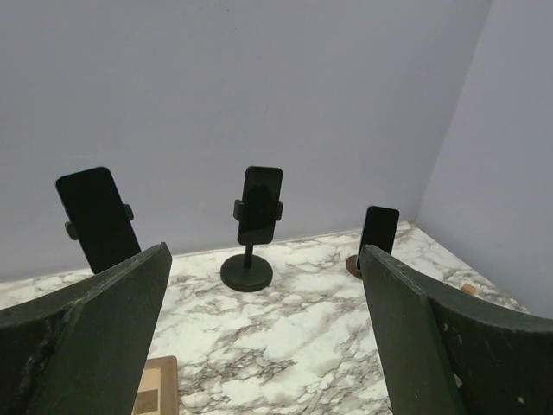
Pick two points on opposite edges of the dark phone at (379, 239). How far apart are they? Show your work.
Physical size ≈ 6.9 cm
Endpoints: (362, 236), (393, 243)
Size in pixels = √((393 - 362)² + (243 - 236)²) = 32 px
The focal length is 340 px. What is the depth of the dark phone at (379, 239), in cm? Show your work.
Depth = focal length · physical size / size in pixels = 340 · 6.9 / 32 = 73.3 cm
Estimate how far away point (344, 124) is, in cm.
78.3
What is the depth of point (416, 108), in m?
0.844
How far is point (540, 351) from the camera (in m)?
0.050
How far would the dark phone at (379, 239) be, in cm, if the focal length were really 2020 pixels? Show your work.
Depth = focal length · physical size / size in pixels = 2020 · 6.9 / 32 = 435.6 cm
